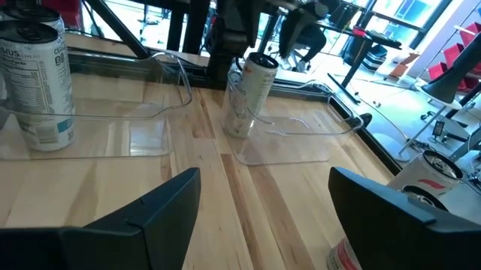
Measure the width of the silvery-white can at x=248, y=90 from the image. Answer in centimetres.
About 7.3 cm, judging by the image.
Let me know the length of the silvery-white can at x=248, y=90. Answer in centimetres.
About 16.6 cm.
